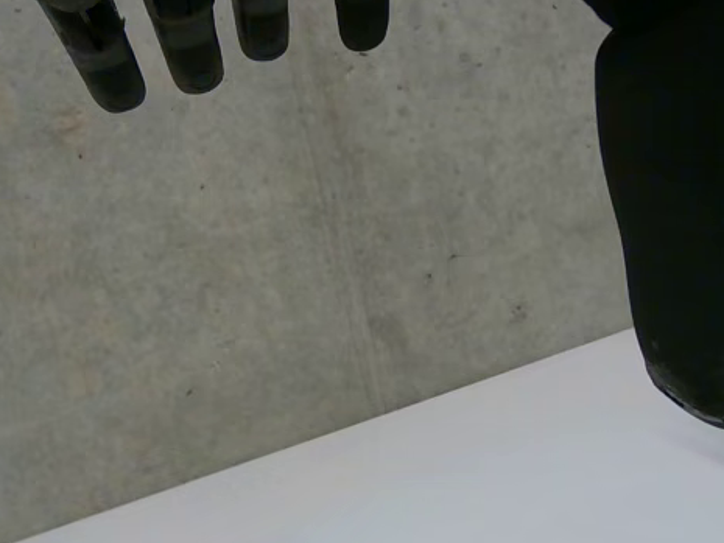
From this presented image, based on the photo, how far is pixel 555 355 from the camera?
81.8 cm

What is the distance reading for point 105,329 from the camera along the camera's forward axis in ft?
2.180

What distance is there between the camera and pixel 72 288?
2.138 feet

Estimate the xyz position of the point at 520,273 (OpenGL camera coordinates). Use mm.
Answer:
(209, -2, -796)

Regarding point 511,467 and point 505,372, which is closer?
point 511,467

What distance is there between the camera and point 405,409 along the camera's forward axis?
2.492 ft

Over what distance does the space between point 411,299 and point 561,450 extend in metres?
0.259

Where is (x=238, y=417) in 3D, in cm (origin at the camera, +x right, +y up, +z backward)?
(-14.2, -17.0, -71.3)

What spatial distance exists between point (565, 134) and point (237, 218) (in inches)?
17.21

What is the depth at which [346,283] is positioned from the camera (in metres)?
0.733

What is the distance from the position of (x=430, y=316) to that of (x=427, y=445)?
0.573ft

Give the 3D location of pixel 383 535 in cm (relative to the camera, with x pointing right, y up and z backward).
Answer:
(1.8, -22.3, -50.9)

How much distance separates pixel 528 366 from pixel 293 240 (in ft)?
1.157

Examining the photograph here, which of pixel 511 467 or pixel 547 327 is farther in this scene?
pixel 547 327

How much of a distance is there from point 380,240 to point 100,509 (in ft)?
1.436

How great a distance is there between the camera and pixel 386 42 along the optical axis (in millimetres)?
717

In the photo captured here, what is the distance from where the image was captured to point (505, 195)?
779 mm

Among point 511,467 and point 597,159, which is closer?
point 511,467

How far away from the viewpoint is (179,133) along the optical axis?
2.185 ft

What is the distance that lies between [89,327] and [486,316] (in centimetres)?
47.0

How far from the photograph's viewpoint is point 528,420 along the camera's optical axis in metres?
0.653
